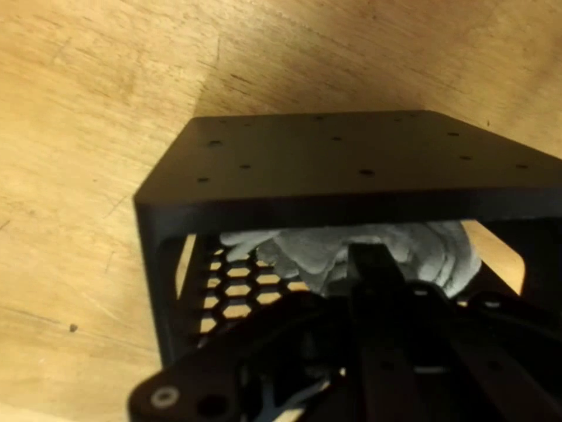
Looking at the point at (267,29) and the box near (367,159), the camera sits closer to the box near (367,159).
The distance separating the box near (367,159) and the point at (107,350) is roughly 23.3 cm.
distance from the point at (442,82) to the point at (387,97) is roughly 3.2 cm
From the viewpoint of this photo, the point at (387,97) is 23.9 cm away.
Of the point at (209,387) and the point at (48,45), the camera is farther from the point at (48,45).
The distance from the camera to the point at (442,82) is 23.8 cm.
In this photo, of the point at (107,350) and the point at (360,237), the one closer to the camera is the point at (360,237).
